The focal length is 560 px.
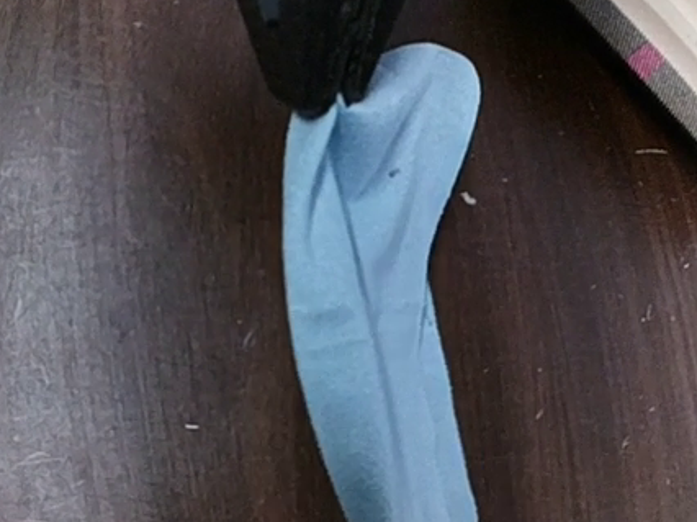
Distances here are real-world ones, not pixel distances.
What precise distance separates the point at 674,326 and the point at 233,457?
0.151 metres

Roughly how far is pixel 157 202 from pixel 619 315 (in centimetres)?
14.2

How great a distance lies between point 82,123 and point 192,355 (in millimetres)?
68

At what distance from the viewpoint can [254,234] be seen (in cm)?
13.9

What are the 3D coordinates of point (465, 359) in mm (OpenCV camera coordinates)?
(31, 26, 146)

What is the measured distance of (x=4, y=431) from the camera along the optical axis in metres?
0.110

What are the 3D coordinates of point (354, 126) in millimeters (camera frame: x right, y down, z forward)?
(1, -27, 110)

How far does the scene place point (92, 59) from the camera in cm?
13.8

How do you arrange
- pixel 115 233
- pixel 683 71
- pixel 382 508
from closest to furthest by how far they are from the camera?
pixel 382 508 → pixel 115 233 → pixel 683 71

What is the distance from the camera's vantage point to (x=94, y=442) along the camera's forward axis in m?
0.116

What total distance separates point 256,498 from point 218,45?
0.401 ft

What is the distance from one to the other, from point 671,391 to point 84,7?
225 mm

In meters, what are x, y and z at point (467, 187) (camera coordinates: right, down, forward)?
(0.035, -0.022, 0.159)

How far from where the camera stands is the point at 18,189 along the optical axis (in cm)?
12.5

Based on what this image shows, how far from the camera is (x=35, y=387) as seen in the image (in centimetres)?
11.5

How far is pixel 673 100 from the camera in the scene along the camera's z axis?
0.160m

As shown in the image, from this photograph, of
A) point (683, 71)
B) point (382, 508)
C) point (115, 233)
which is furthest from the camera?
point (683, 71)

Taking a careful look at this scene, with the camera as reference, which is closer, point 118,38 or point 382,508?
point 382,508

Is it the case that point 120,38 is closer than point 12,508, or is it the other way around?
point 12,508

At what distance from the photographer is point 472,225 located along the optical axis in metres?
0.156

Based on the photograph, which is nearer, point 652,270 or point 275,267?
point 275,267

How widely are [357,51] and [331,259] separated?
0.038 metres

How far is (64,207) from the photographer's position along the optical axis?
12.7 cm
